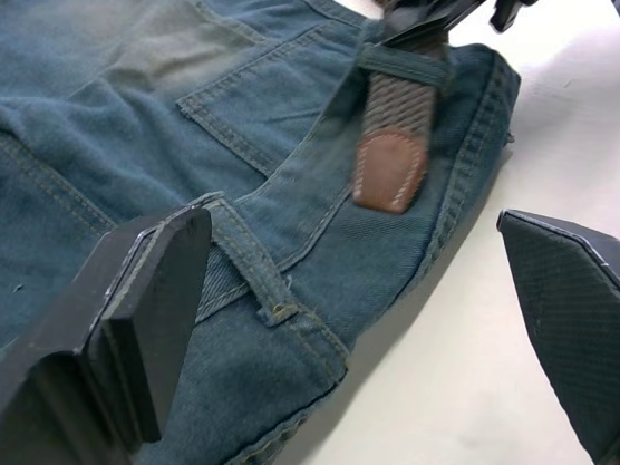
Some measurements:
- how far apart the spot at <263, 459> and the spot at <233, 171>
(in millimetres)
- Best guess: 129 mm.
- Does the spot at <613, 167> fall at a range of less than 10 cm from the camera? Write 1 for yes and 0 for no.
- 0
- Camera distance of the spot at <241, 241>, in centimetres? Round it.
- 19 cm.
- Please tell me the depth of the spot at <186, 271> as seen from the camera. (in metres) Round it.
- 0.08 m, roughly.
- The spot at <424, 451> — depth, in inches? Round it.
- The spot at <424, 451> sits about 6 in away.
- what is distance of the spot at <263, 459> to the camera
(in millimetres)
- It's about 144 mm away.
